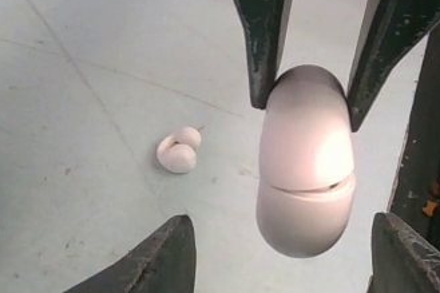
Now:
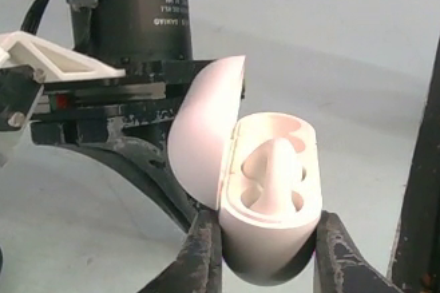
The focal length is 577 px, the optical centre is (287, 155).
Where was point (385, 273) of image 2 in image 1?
[392, 183]
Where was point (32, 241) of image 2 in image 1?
[3, 149]
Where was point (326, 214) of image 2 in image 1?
moved
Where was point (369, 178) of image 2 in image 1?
hidden
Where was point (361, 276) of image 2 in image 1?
on the gripper
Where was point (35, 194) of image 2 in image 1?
[3, 93]
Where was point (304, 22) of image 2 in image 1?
out of view
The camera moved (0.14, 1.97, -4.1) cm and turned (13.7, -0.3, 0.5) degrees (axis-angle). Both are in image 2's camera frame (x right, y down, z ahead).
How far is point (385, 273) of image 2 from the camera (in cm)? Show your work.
Same point in image 1: (392, 183)
Lens distortion: small
Corrected for the turn = (392, 183) rotated by (-13.7, 0.3, -0.5) degrees = (400, 325)
Disparity in y = 325 - 273 = 52 px
Pixels from centre = 325 - 155 = 170 px
Depth = (focal length * move down - pixels from centre * move ahead) / disparity = (577 * 1.97 - 170 * (-4.1)) / 52 = (1136.69 - (-697)) / 52 = 1833.69 / 52 = 35.3 cm
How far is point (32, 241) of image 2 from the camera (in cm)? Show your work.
Same point in image 1: (3, 149)
Lens distortion: small
Corrected for the turn = (3, 149) rotated by (-13.7, 0.3, -0.5) degrees = (0, 292)
Disparity in y = 292 - 241 = 51 px
Pixels from centre = 292 - 155 = 137 px
Depth = (focal length * move down - pixels from centre * move ahead) / disparity = (577 * 1.97 - 137 * (-4.1)) / 51 = (1136.69 - (-561.7)) / 51 = 1698.39 / 51 = 33.3 cm
